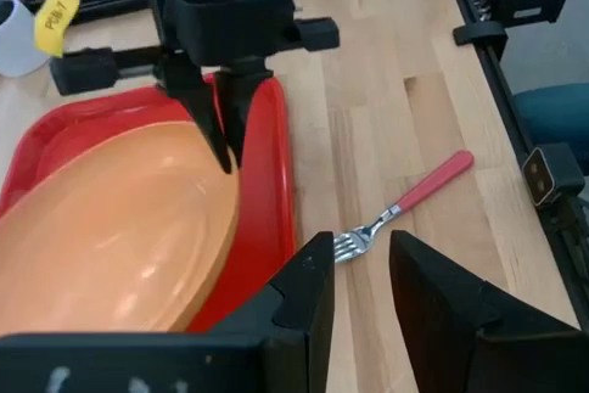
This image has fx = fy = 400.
Q1. Forward gap along the tool axis between gripper tips and the handle at pixel (459, 162)? Roughly is fine.
A1. around 29 cm

Q2. Looking at the image, does the handle at pixel (459, 162) sit to the right of the end effector?
A2. yes

